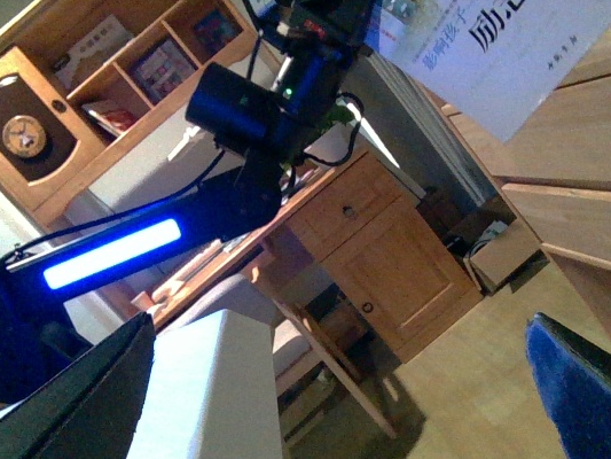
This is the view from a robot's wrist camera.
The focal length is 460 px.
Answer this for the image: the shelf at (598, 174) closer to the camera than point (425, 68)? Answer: No
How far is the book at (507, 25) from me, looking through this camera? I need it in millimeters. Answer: 306
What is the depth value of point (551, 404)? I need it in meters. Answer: 0.093
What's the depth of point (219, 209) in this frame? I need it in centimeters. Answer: 39.2
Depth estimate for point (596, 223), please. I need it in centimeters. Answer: 65.0
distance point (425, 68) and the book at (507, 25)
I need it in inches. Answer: 2.3
